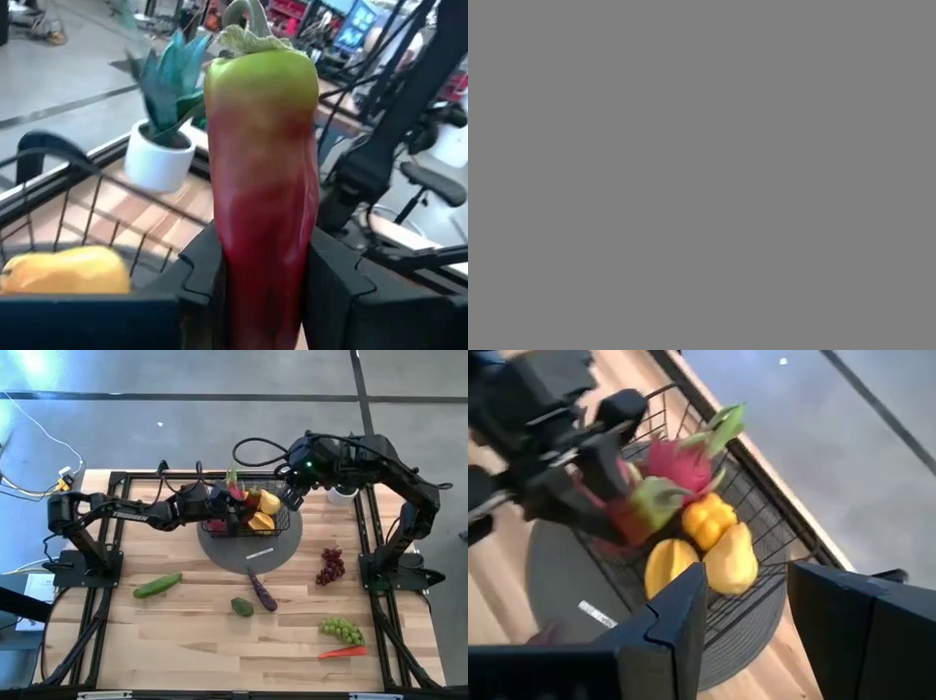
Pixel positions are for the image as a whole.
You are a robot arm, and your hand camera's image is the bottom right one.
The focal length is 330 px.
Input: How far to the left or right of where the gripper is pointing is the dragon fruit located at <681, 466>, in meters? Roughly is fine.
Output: 0.06 m left
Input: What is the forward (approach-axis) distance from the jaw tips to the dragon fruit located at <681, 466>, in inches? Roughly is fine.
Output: 12 in
